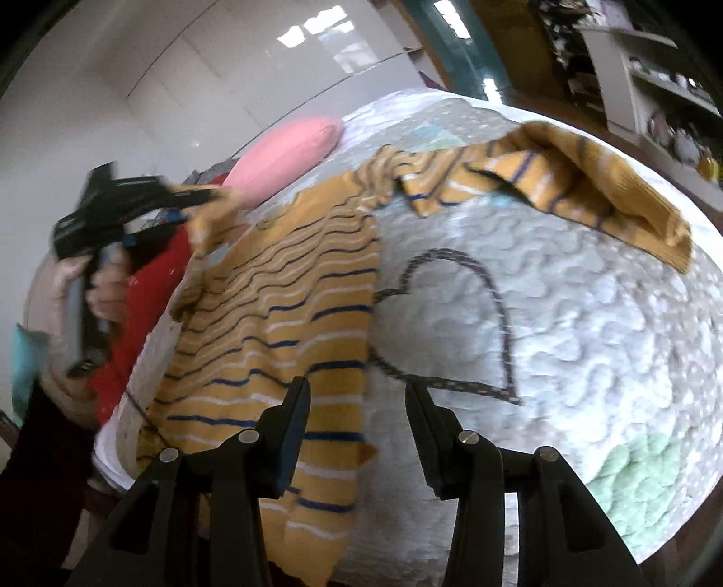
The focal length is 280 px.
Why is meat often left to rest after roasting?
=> Resting helps the meat keep more of its juices when it is cut.
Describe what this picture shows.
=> A mustard-yellow striped sweater is spread on a bed with a pale quilt, with black gripper fingers in front and a person's hand holding a black device at the left.
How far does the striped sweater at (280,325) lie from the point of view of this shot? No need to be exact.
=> I'd estimate 0.25 m.
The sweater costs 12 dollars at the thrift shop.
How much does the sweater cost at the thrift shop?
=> 12 dollars
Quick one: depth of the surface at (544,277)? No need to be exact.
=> It's 0.15 m away.
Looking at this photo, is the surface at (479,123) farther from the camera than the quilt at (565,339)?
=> Yes
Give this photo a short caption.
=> Striped sweater laid on a bed
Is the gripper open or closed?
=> The gripper is open.
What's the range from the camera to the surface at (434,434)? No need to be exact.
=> The depth is 0.08 m.
